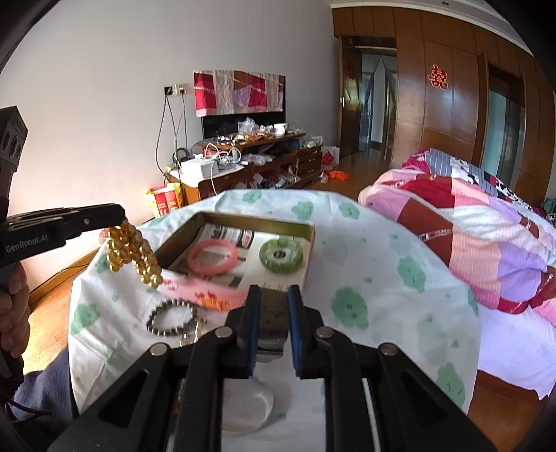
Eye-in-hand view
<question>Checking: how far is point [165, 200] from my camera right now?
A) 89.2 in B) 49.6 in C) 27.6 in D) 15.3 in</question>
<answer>B</answer>
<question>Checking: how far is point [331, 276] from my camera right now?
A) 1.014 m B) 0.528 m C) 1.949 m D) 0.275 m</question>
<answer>D</answer>
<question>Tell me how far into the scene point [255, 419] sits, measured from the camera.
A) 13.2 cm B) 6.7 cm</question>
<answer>A</answer>
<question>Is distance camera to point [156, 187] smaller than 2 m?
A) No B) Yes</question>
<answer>B</answer>
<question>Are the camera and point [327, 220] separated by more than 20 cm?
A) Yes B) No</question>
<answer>A</answer>
